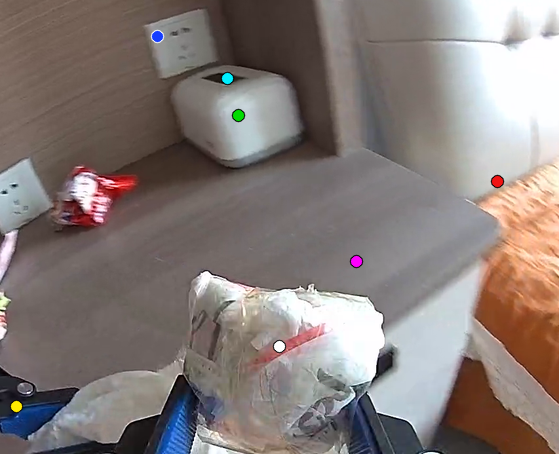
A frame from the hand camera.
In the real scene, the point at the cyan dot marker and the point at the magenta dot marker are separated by 0.296 m, point to point.
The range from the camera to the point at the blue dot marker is 0.492 m.
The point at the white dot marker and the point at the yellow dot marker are 0.114 m apart.
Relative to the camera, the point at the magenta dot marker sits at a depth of 0.315 m.
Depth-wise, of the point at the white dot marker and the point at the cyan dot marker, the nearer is the point at the white dot marker.
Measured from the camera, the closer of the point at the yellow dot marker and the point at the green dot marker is the point at the yellow dot marker.
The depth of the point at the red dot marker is 0.662 m.
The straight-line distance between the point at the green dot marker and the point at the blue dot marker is 0.195 m.
